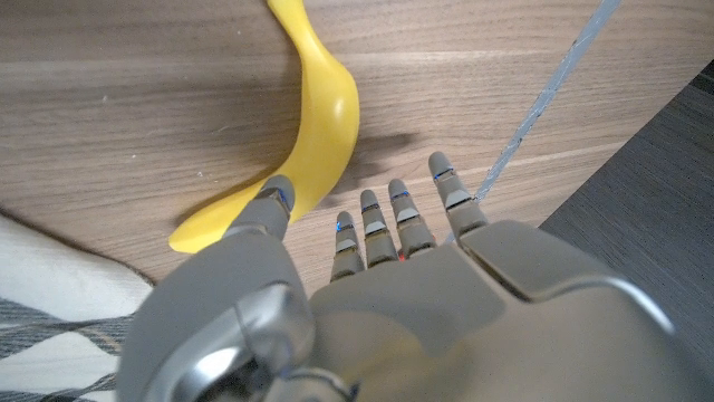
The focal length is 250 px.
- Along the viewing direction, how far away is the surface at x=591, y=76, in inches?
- Roughly 8.7 inches
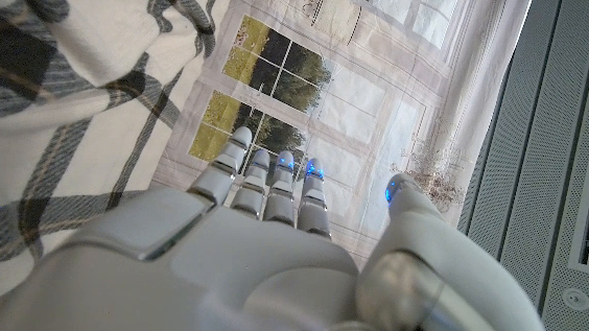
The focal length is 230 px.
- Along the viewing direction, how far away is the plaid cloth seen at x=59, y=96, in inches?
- Roughly 6.9 inches
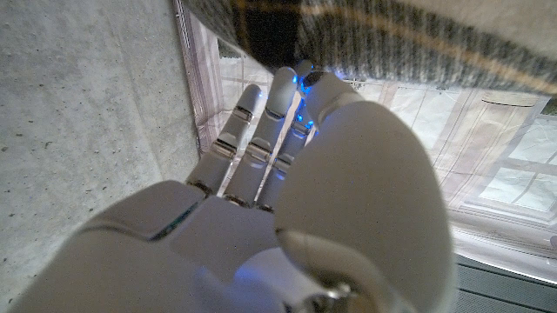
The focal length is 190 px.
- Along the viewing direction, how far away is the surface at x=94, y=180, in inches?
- Roughly 19.6 inches
